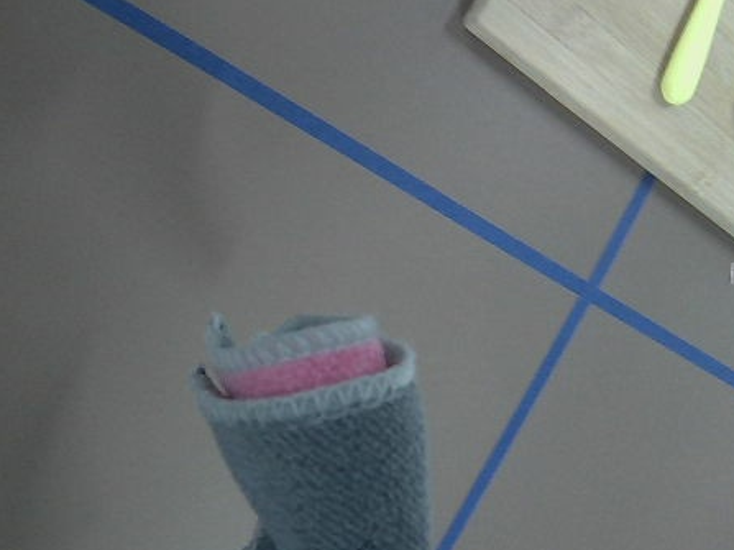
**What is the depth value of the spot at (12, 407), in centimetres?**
Around 37.2 centimetres.

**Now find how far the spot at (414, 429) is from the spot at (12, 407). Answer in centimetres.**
That's roughly 28.7 centimetres.

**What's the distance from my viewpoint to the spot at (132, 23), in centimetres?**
36.3 centimetres, roughly.

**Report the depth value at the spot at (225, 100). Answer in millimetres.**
Close to 384 millimetres.

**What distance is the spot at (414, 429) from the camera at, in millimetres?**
Close to 157 millimetres.

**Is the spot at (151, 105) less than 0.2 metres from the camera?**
No

